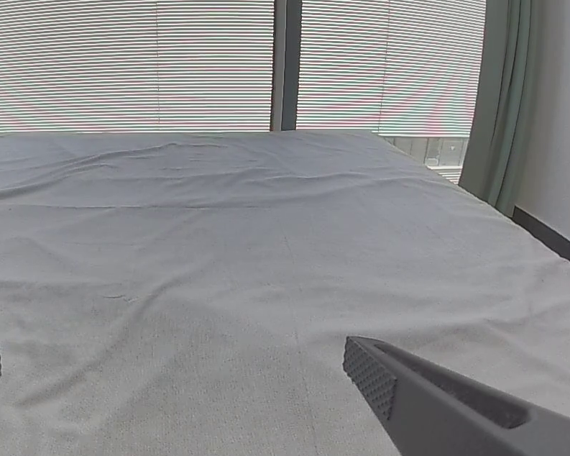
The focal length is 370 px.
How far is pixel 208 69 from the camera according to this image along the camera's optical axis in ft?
4.564

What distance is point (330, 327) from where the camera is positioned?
20.19 inches

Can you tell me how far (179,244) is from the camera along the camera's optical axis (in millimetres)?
655

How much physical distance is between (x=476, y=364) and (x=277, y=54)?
50.78 inches

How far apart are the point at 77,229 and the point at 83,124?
35.49 inches

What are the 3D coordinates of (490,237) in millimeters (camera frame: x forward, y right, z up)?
(801, 444, -33)

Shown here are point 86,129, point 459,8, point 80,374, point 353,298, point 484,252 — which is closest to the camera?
point 80,374

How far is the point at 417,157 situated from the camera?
173.8 centimetres

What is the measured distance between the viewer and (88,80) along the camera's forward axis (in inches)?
49.14

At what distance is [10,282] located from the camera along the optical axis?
0.477 meters

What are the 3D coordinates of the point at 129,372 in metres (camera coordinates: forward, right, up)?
(0.400, -0.169, -0.173)

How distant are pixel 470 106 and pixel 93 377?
6.094 feet

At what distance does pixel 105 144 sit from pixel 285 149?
2.015 ft

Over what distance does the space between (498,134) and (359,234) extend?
1256 mm

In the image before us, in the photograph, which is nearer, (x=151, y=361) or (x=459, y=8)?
(x=151, y=361)

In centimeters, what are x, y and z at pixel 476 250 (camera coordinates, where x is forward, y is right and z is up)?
(74.6, 38.3, -5.4)

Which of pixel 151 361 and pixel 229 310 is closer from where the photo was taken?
pixel 151 361

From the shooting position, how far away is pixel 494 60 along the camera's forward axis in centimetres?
148.8

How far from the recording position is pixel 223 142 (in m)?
1.251

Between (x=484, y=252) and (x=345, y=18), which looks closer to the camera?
(x=484, y=252)

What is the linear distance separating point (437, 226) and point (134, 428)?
707 mm

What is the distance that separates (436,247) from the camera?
2.440 ft

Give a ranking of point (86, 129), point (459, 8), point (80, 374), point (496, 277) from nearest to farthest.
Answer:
point (80, 374)
point (496, 277)
point (86, 129)
point (459, 8)
